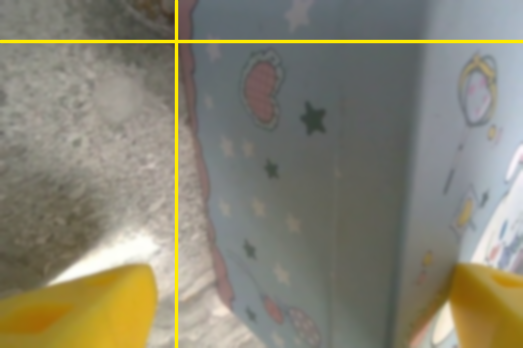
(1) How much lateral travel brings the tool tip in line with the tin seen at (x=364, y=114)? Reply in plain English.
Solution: Centering the tool tip on the tin seen at (x=364, y=114) calls for a sideways translation of 0.4 inches right.
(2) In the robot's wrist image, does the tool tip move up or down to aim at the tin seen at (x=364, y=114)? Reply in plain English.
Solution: Aiming the end effector at the tin seen at (x=364, y=114) requires, in the camera image, a move up.
